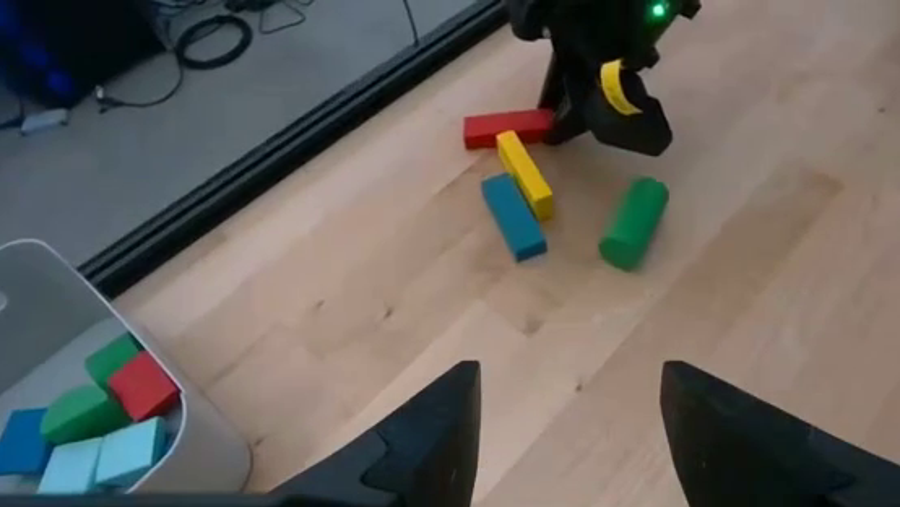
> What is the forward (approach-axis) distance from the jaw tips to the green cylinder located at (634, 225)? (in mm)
250 mm
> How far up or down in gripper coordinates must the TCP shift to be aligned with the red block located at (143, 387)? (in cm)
Down by 10.3 cm
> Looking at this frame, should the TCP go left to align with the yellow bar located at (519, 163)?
Yes
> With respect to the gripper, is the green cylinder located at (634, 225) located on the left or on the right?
Right
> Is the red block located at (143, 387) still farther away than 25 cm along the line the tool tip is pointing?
No
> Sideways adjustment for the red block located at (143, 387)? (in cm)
Left by 23.7 cm
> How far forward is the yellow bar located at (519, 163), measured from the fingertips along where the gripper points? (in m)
0.308 m
